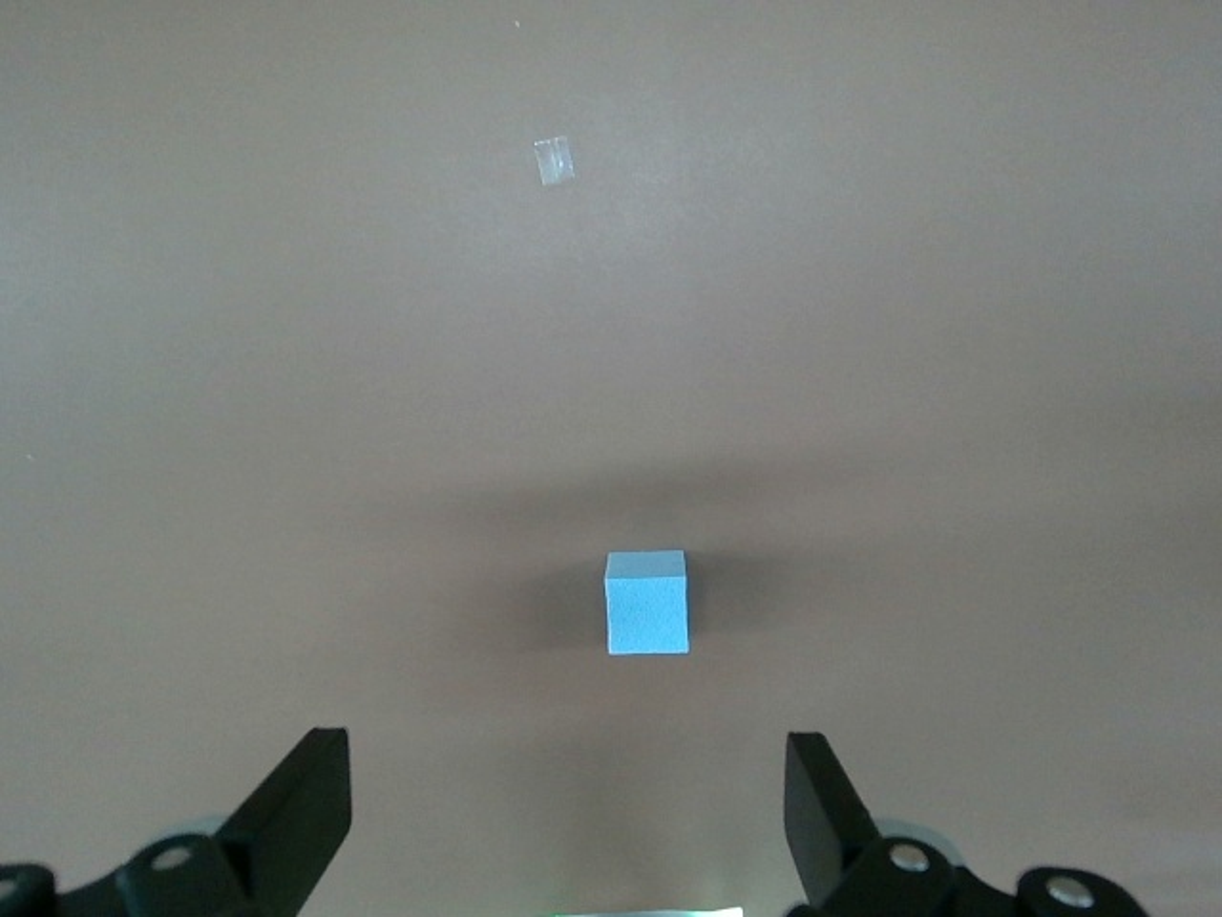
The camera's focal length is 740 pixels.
Prompt: The small sky-blue matte foam cube width?
A: 56 mm
B: 21 mm
C: 34 mm
D: 94 mm
Response: A

Prompt: Using depth, how far is the small sky-blue matte foam cube @ x=646, y=581 from the small pale scrap @ x=554, y=153?
A: 905 mm
B: 636 mm
C: 313 mm
D: 446 mm
Response: C

Prompt: Need depth of the small sky-blue matte foam cube from the camera.
A: 1164 mm
B: 2549 mm
C: 532 mm
D: 5580 mm
Response: C

